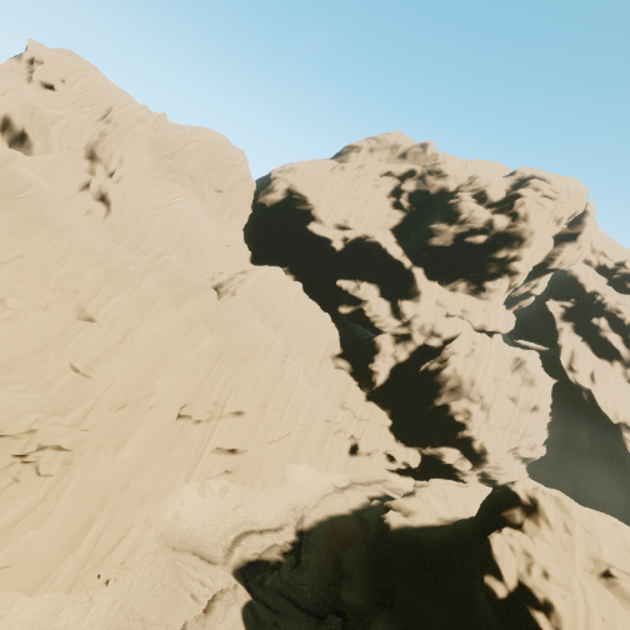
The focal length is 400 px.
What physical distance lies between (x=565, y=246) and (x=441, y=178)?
56.1 ft

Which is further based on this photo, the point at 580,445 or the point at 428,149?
the point at 428,149

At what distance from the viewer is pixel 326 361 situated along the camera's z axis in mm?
43277

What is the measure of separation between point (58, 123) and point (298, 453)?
115 feet

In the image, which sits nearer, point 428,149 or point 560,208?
point 560,208

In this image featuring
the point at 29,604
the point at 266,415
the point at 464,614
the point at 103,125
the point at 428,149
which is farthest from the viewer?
the point at 428,149

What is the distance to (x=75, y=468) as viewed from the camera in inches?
731

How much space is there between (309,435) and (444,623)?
1745 centimetres

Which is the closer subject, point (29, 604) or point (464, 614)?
point (29, 604)

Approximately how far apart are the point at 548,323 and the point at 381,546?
50043 millimetres

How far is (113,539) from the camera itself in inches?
733

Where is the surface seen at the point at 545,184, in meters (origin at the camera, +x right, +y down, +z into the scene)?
(26.24, -14.97, 45.35)

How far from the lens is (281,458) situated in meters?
32.2

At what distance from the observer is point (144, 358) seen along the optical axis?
2185cm

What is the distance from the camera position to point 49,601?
16.0 metres

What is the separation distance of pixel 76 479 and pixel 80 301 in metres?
9.18

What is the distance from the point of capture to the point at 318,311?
1774 inches

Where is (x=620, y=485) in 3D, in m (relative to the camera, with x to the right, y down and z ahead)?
(33.31, 18.48, 45.00)

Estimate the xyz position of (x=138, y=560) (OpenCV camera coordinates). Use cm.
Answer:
(-820, 1132, 1889)

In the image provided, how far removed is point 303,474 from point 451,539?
49.8ft

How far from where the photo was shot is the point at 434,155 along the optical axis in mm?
57368

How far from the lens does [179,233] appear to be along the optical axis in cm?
3417

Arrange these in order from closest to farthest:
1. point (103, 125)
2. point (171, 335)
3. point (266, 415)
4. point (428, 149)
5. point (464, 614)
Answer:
1. point (464, 614)
2. point (171, 335)
3. point (266, 415)
4. point (103, 125)
5. point (428, 149)
